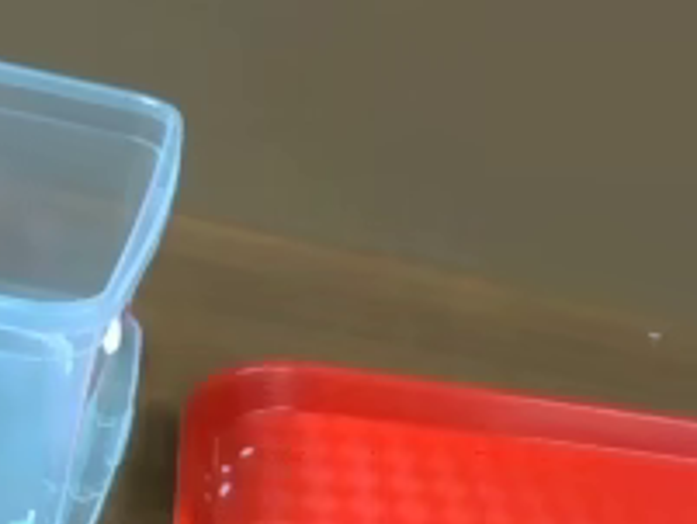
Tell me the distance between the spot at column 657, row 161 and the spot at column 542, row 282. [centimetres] Approx. 9.3 centimetres.
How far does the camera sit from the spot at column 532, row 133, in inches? Approx. 23.9 inches.
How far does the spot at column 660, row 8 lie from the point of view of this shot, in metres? Approx. 0.580 metres.
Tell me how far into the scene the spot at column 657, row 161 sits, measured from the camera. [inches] Approx. 24.1 inches.
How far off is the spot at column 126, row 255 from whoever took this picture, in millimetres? Approx. 331 millimetres.
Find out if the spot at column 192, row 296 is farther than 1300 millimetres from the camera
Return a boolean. False
